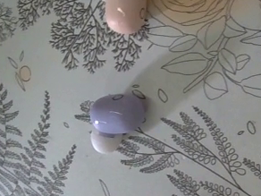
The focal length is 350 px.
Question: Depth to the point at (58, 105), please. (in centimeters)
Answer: 15.9

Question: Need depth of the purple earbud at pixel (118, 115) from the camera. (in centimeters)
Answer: 12.9

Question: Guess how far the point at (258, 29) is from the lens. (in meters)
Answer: 0.116

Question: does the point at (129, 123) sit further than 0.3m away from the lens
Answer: No.

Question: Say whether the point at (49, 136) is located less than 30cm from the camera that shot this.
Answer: Yes.

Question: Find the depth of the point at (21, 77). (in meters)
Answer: 0.170

